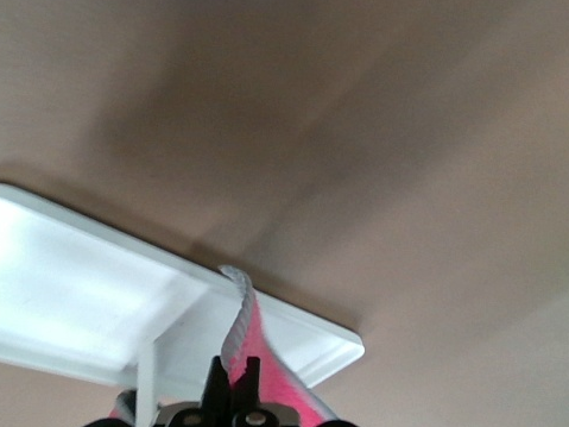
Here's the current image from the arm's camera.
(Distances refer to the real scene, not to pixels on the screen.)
How far are point (397, 391) and point (503, 112) from each other?
Roughly 271 millimeters.
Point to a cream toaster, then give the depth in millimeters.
No cream toaster in view, so I can't say.
Which is nearest the camera out of the cloth located at (266, 359) and point (444, 161)?
It's the cloth located at (266, 359).
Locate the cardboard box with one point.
No cardboard box in view, so I can't say.
Give a pixel on the white tray, and its distance along the optical axis in millimeters.
(24, 281), 203 millimeters
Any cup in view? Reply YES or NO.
NO.
From this vantage point, how far off is point (61, 7)?
Looks like 133 millimeters.
